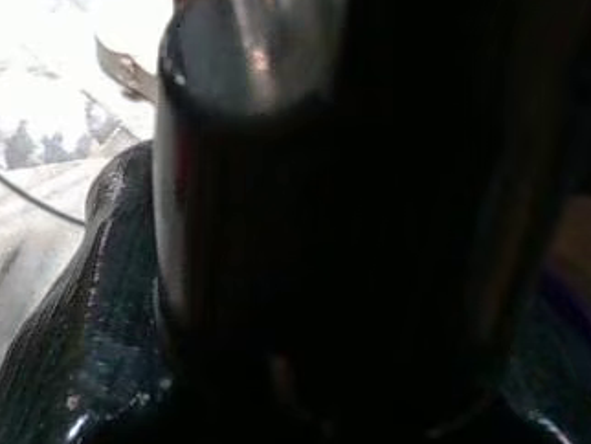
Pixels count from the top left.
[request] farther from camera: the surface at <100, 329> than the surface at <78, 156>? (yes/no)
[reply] No.
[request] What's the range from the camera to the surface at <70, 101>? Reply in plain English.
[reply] Close to 123.0 centimeters.
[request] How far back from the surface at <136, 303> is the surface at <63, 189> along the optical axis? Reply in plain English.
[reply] About 104.8 centimeters further away.
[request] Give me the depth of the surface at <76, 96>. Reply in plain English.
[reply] That's 124.0 centimeters.
